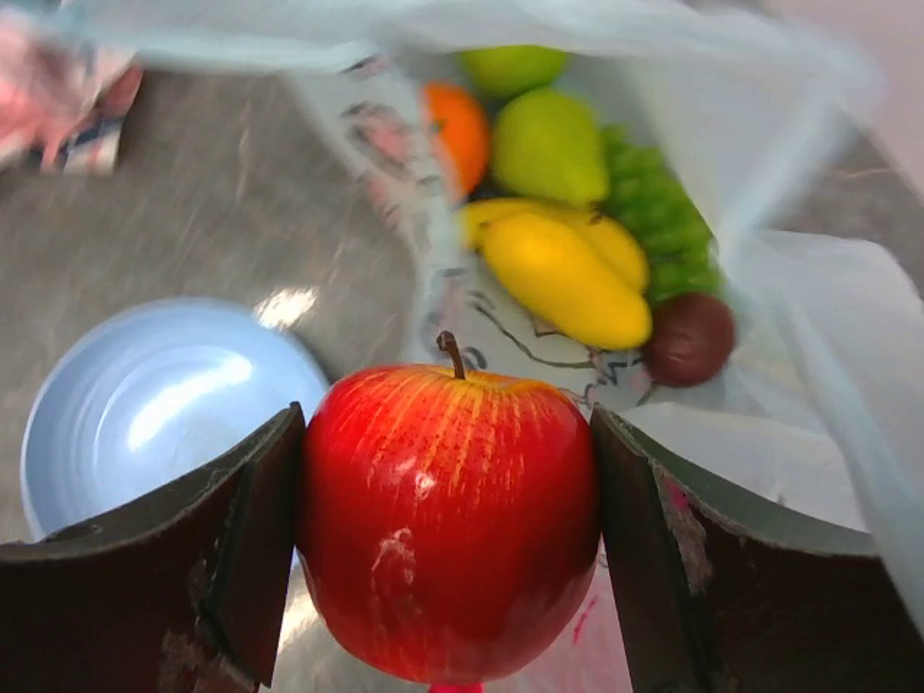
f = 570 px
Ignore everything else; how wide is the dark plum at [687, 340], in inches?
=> about 2.1 in
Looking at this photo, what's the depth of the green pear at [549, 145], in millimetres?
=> about 343 mm
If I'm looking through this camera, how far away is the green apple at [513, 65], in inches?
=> about 13.6 in
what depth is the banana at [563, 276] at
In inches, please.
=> about 12.6 in
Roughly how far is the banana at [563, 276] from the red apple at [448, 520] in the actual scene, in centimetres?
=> about 23.6 cm
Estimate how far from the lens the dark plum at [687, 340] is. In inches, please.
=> about 14.1 in
